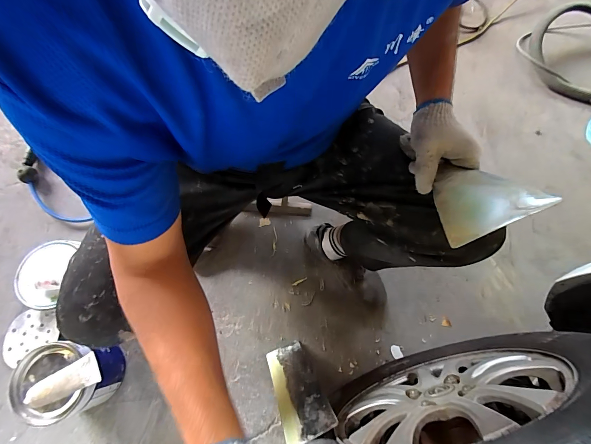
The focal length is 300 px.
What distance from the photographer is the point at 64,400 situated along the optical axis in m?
0.60

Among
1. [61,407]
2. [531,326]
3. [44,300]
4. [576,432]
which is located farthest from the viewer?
[531,326]

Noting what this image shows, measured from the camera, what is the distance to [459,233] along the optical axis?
314 millimetres

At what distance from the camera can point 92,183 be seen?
24.8cm

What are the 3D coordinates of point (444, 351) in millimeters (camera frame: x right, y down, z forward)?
(357, 310, 720)

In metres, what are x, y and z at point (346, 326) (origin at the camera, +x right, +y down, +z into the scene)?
(0.134, 0.277, 0.798)

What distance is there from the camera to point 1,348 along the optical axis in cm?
78.3

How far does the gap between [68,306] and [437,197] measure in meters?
0.51

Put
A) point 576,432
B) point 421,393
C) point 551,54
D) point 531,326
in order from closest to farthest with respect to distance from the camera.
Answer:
point 576,432 < point 421,393 < point 531,326 < point 551,54

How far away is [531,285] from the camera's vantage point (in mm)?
852

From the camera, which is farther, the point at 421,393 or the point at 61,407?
the point at 61,407

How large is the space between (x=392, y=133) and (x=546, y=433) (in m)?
0.41

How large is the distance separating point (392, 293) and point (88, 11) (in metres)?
0.84

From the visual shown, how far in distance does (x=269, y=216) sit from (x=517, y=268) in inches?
29.16

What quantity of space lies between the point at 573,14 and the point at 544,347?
135.9 cm

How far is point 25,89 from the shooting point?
17.6 centimetres

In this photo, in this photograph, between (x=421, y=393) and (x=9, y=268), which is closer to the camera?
(x=421, y=393)

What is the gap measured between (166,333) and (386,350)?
64.1cm

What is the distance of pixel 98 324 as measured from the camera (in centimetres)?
41.3

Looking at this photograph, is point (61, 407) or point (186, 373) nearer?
point (186, 373)

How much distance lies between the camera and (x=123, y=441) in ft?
2.30

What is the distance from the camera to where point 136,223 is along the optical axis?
0.29 metres

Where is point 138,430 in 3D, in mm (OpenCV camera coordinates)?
(-371, 491, 708)
